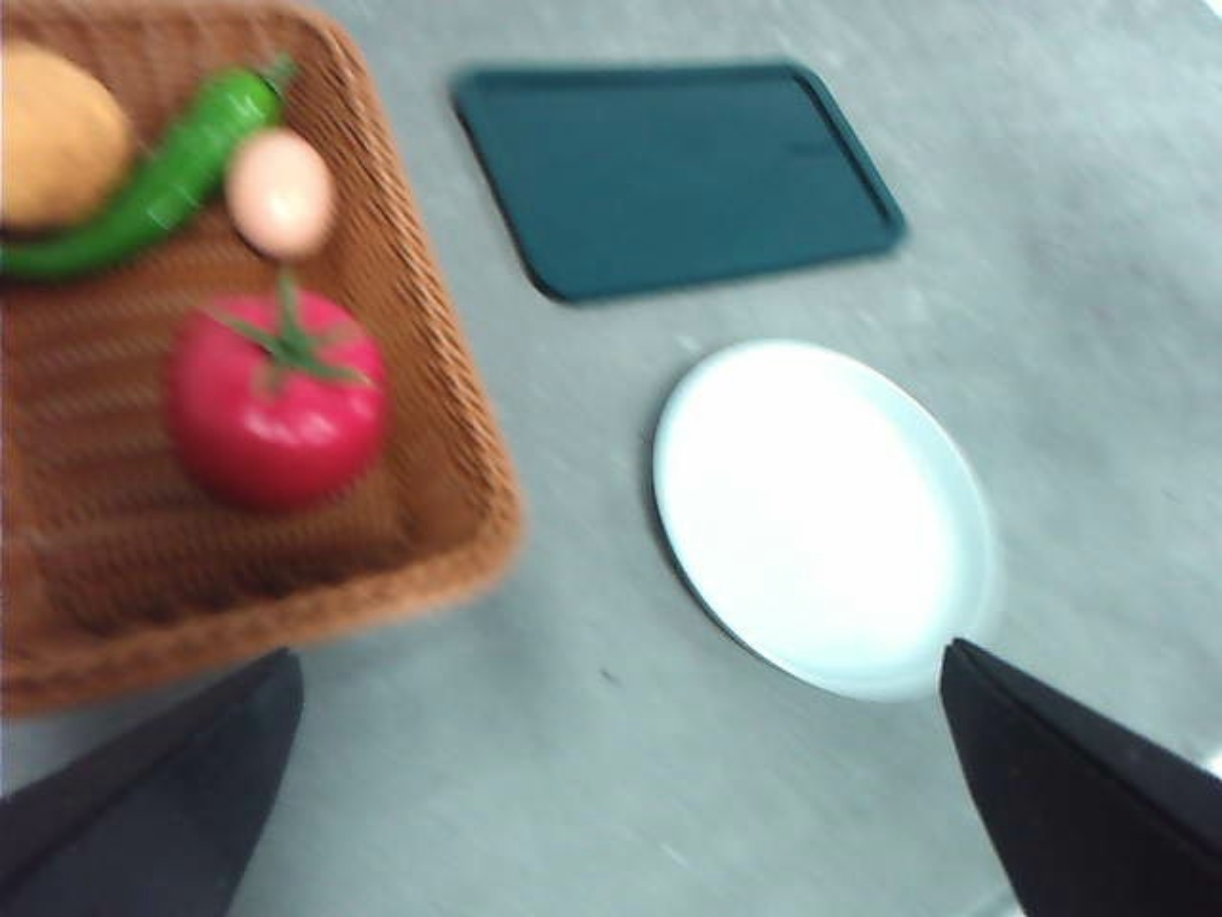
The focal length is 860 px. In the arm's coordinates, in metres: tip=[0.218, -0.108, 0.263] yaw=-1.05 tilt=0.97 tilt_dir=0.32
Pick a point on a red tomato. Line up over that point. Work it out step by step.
Red tomato: pixel (277, 396)
Going straight down, the gripper lands at: (449, 894)
Offset right in the picture ≈ -0.084 m
Offset up in the picture ≈ 0.143 m
Picture right, in the arm's axes = (cos(yaw), sin(yaw)) = (cos(-1.05), sin(-1.05)) = (0.498, -0.867)
Picture up, in the arm's axes = (-sin(yaw), cos(yaw)) = (0.867, 0.498)
Move = offset right * picture right + offset up * picture up = -0.084 * (0.498, -0.867) + 0.143 * (0.867, 0.498) = (0.082, 0.144) m
Goal = tip + move = (0.218, -0.108) + (0.082, 0.144) = (0.300, 0.036) m
Distance to move = sqrt(0.082^2 + 0.144^2) = 0.166 m
Already lined up (within 0.02 m)? 0.166 >= 0.02, so no
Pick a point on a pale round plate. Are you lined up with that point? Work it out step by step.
Pale round plate: pixel (821, 512)
Going straight down, the gripper lands at: (449, 894)
Offset right in the picture ≈ 0.171 m
Offset up in the picture ≈ 0.180 m
Picture right, in the arm's axes = (cos(yaw), sin(yaw)) = (cos(-1.05), sin(-1.05)) = (0.498, -0.867)
Picture up, in the arm's axes = (-sin(yaw), cos(yaw)) = (0.867, 0.498)
Move = offset right * picture right + offset up * picture up = 0.171 * (0.498, -0.867) + 0.180 * (0.867, 0.498) = (0.241, -0.059) m
Goal = tip + move = (0.218, -0.108) + (0.241, -0.059) = (0.459, -0.167) m
Distance to move = sqrt(0.241^2 + (-0.059)^2) = 0.248 m
Lined up (within 0.02 m)? 0.248 >= 0.02, so no
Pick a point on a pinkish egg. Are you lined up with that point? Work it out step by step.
Pinkish egg: pixel (283, 191)
Going straight down, the gripper lands at: (449, 894)
Offset right in the picture ≈ -0.106 m
Offset up in the picture ≈ 0.263 m
Picture right, in the arm's axes = (cos(yaw), sin(yaw)) = (cos(-1.05), sin(-1.05)) = (0.498, -0.867)
Picture up, in the arm's axes = (-sin(yaw), cos(yaw)) = (0.867, 0.498)
Move = offset right * picture right + offset up * picture up = -0.106 * (0.498, -0.867) + 0.263 * (0.867, 0.498) = (0.175, 0.223) m
Goal = tip + move = (0.218, -0.108) + (0.175, 0.223) = (0.393, 0.115) m
Distance to move = sqrt(0.175^2 + 0.223^2) = 0.283 m
Lined up (within 0.02 m)? 0.283 >= 0.02, so no
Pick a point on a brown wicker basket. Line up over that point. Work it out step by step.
Brown wicker basket: pixel (449, 383)
Going straight down, the gripper lands at: (449, 894)
Offset right in the picture ≈ -0.026 m
Offset up in the picture ≈ 0.173 m
Picture right, in the arm's axes = (cos(yaw), sin(yaw)) = (cos(-1.05), sin(-1.05)) = (0.498, -0.867)
Picture up, in the arm's axes = (-sin(yaw), cos(yaw)) = (0.867, 0.498)
Move = offset right * picture right + offset up * picture up = -0.026 * (0.498, -0.867) + 0.173 * (0.867, 0.498) = (0.137, 0.109) m
Goal = tip + move = (0.218, -0.108) + (0.137, 0.109) = (0.355, 0.001) m
Distance to move = sqrt(0.137^2 + 0.109^2) = 0.175 m
Already lined up (within 0.02 m)? 0.175 >= 0.02, so no
